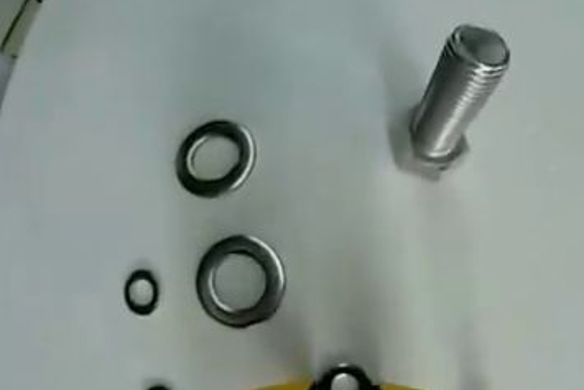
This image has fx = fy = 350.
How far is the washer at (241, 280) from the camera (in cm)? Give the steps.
Actual size ≈ 3.5 cm
Opposite edges: (241, 236), (241, 326)
Apparent size = 326 − 236 = 90 px
Distance from the camera = focal length × actual size / apparent size = 350 × 3.5 / 90 = 13.6 cm
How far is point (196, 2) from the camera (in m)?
0.166
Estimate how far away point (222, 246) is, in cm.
13.3
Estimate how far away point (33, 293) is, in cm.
12.8
